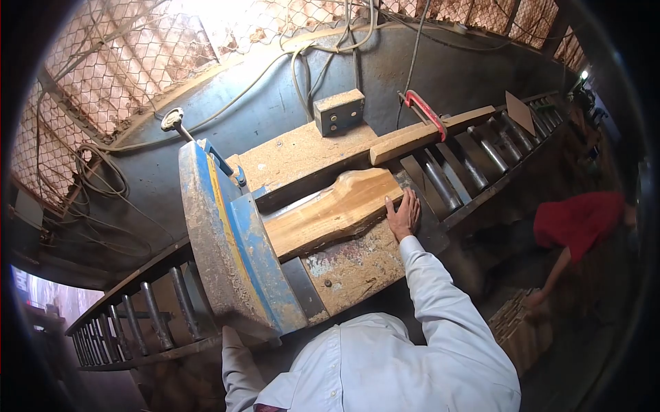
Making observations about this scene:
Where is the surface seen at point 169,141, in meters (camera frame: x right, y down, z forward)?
(-0.816, -0.354, 0.815)

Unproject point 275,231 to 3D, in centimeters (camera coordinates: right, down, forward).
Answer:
(-16.1, 6.4, 62.5)

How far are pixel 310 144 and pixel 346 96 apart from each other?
0.230 metres

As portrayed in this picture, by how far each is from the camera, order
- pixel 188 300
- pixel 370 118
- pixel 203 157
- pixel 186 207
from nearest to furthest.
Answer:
pixel 186 207, pixel 203 157, pixel 188 300, pixel 370 118

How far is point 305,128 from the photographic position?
0.803 meters

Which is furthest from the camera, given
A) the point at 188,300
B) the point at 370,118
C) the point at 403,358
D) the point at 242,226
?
the point at 370,118

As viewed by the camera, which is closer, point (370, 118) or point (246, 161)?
point (246, 161)

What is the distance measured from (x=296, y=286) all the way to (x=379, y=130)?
1347 millimetres

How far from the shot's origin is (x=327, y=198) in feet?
2.182

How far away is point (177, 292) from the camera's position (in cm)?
58.7

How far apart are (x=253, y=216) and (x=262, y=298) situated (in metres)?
0.210

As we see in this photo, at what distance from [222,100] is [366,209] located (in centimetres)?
73.2

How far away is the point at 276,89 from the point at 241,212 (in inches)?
24.25

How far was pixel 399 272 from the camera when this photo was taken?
0.624 meters

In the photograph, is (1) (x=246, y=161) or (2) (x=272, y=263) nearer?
(2) (x=272, y=263)

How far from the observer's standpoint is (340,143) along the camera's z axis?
0.776 m

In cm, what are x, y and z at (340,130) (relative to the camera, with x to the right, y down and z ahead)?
(4.5, -30.7, 77.3)

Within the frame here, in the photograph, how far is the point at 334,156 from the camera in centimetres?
72.9

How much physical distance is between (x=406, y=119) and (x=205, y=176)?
1778mm

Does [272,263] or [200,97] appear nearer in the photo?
[272,263]

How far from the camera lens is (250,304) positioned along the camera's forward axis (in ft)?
1.157

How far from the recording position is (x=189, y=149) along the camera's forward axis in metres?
0.396

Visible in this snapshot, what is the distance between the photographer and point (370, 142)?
734 millimetres
